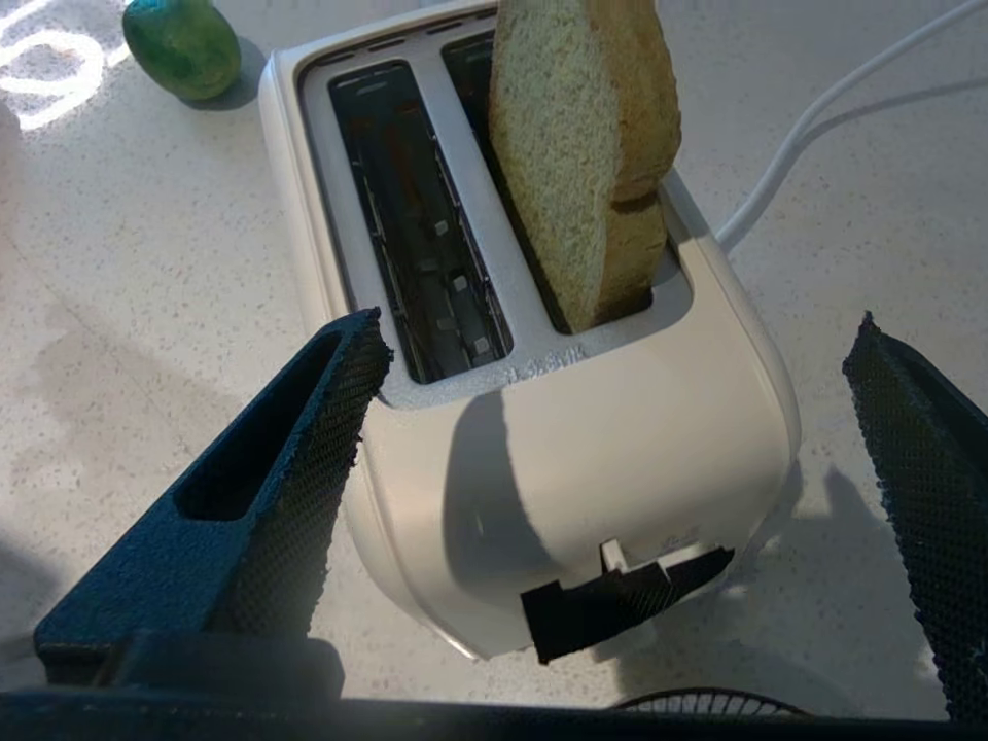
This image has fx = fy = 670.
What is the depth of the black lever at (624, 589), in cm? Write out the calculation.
Actual size ≈ 5.6 cm
Endpoints: (530, 632), (719, 547)
Size in the image = sqrt((719 - 530)^2 + (632 - 547)^2) = 207 px
Depth = focal length * actual size / size in the image = 670 * 5.6 / 207 = 18.1 cm
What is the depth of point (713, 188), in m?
0.407
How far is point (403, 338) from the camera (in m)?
0.191
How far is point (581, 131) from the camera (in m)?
0.163
